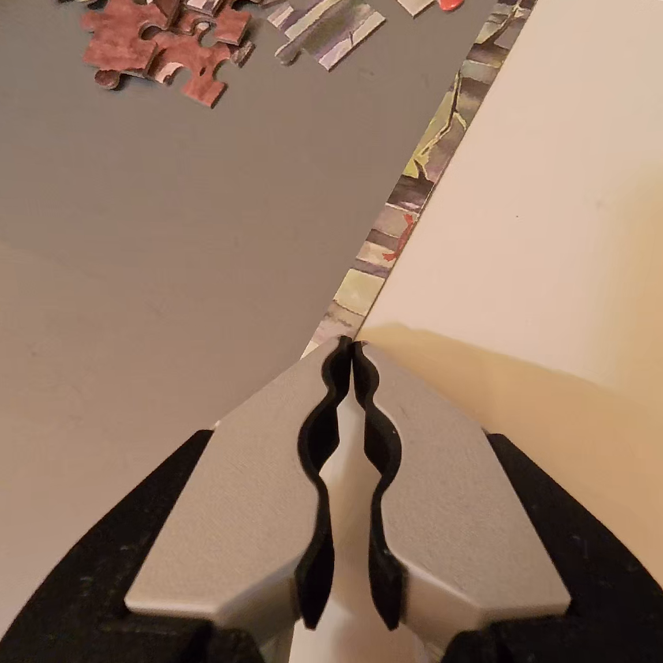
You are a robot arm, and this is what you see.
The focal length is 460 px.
camera depth of the white puzzle board @ (645,201): 16.2 centimetres.
sensor-to-grey table @ (165,201) distance: 18.1 centimetres.
additional distance the surface at (29,66) beyond the surface at (611,657): 15.4 centimetres.
foreground pick, the surface at (52,622) vs the surface at (245,325): The surface at (52,622).
